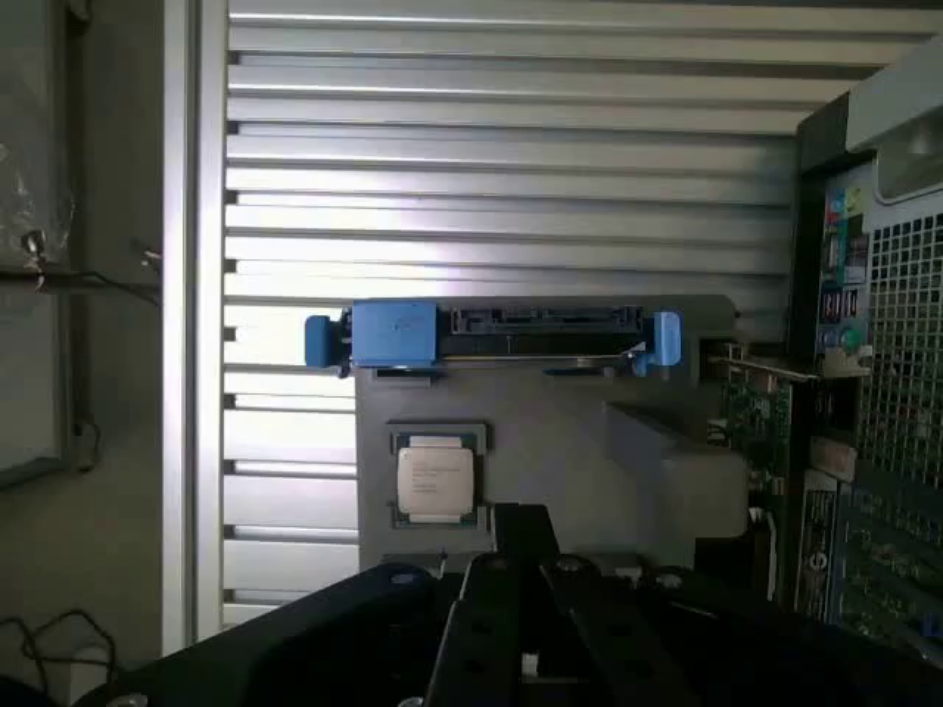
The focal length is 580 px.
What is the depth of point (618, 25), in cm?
32.6
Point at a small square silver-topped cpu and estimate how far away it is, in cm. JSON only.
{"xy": [433, 475], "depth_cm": 32.0}
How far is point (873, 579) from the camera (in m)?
0.285
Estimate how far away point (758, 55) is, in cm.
32.4
